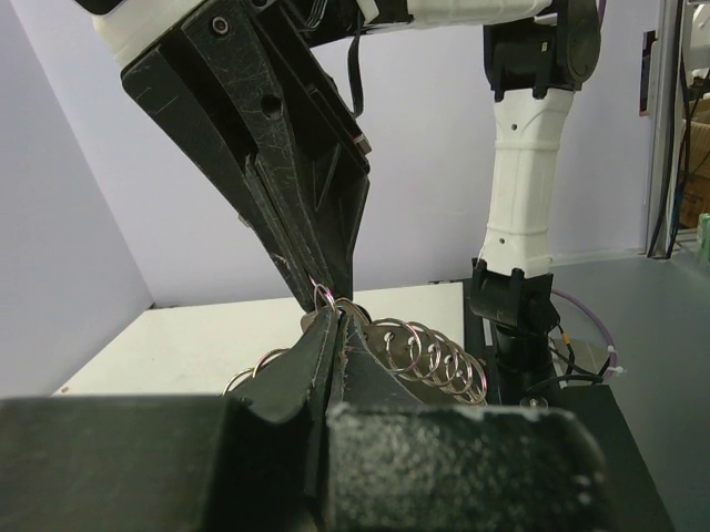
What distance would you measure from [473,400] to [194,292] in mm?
924

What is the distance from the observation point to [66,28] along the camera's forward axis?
0.770 metres

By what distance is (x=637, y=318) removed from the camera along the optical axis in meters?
0.592

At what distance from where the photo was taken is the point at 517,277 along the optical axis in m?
0.466

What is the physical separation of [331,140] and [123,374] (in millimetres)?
733

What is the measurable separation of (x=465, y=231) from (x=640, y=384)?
38.9 centimetres

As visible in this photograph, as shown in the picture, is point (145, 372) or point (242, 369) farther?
point (145, 372)

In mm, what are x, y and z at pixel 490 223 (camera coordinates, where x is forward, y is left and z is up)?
(487, -155, 53)

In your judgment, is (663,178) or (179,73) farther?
(663,178)

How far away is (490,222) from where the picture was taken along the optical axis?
0.487m

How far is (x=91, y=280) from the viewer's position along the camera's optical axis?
34.22 inches

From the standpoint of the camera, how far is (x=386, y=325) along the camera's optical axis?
163 millimetres

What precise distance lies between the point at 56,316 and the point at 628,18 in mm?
1041

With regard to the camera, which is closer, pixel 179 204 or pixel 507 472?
pixel 507 472

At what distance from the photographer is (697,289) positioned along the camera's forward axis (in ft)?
2.032

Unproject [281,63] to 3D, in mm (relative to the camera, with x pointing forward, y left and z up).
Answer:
(173, 28, 83)

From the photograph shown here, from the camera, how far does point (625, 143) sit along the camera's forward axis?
678 mm
